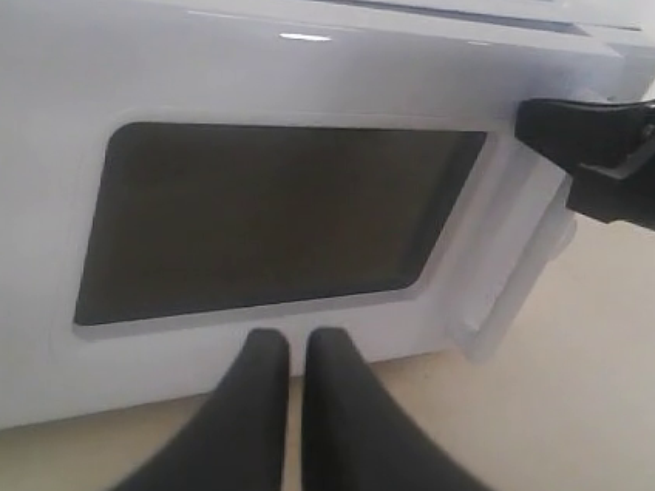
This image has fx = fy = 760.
The camera is separated from the spot at pixel 172,294 by 39.0 cm.
Between the spot at pixel 166,277 and the spot at pixel 589,340, the nearer to the camera turns out to be the spot at pixel 166,277.
The distance of the spot at pixel 99,291 from the spot at pixel 589,340 is about 45.1 cm.
Behind the spot at pixel 99,291, at a greater camera distance, sits the spot at pixel 643,298, by 39.3 cm.
The spot at pixel 615,206 sits 39.1 cm from the camera.
From the look of it, the spot at pixel 135,253 is 35.9 cm from the camera.
